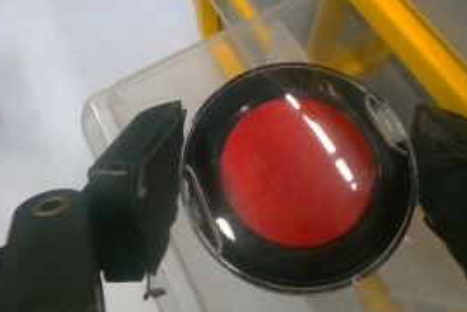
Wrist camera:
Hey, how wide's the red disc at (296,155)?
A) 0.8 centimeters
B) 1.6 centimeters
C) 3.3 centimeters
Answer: C
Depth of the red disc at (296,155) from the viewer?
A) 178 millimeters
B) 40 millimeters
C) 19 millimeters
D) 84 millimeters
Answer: D
